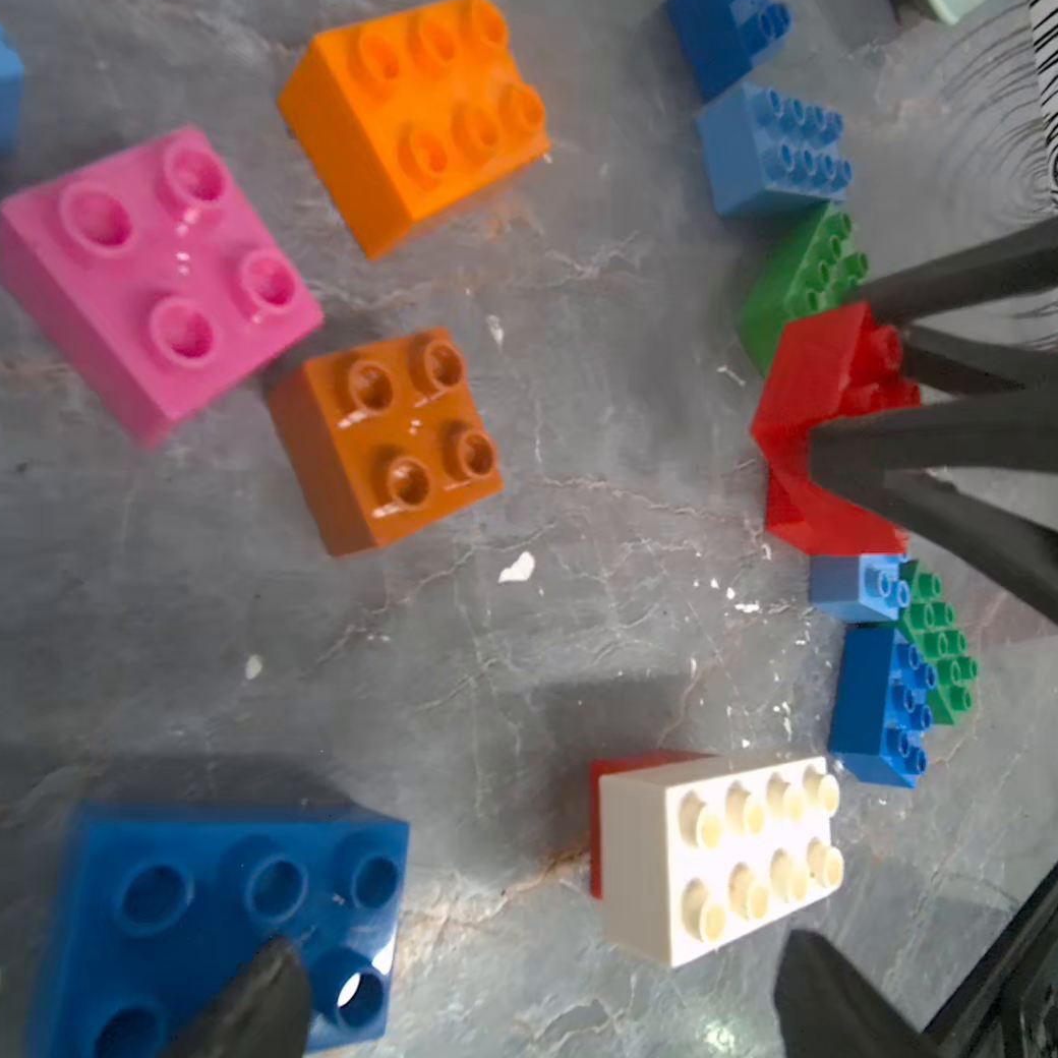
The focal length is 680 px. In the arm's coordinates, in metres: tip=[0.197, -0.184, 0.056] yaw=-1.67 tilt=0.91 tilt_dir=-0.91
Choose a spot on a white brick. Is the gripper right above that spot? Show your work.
White brick: pixel (721, 862)
Spot straight below the gripper: (364, 872)
Offset right in the picture: about 0.060 m
Offset up in the picture: about -0.002 m
Picture right, in the arm's axes = (cos(yaw), sin(yaw)) = (cos(-1.67), sin(-1.67)) = (-0.099, -0.995)
Picture up, in the arm's axes = (-sin(yaw), cos(yaw)) = (0.995, -0.099)
Move = offset right * picture right + offset up * picture up = 0.060 * (-0.099, -0.995) + (-0.002) * (0.995, -0.099) = (-0.008, -0.060) m
Goal = tip + move = (0.197, -0.184) + (-0.008, -0.060) = (0.189, -0.244) m
Length of the move = sqrt((-0.008)^2 + (-0.060)^2) = 0.061 m
Lined up (within 0.02 m)? 0.061 >= 0.02, so no
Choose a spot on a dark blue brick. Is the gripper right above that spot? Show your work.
Dark blue brick: pixel (203, 903)
Spot straight below the gripper: (364, 872)
Offset right in the picture: about -0.035 m
Offset up in the picture: about 0.007 m (measured in the arm's xy plane; from this camera angle, the point appears below the landing spot)
Picture right, in the arm's axes = (cos(yaw), sin(yaw)) = (cos(-1.67), sin(-1.67)) = (-0.099, -0.995)
Picture up, in the arm's axes = (-sin(yaw), cos(yaw)) = (0.995, -0.099)
Move = offset right * picture right + offset up * picture up = -0.035 * (-0.099, -0.995) + 0.007 * (0.995, -0.099) = (0.010, 0.034) m
Goal = tip + move = (0.197, -0.184) + (0.010, 0.034) = (0.207, -0.150) m
Length of the move = sqrt(0.010^2 + 0.034^2) = 0.035 m
Lined up (within 0.02 m)? 0.035 >= 0.02, so no
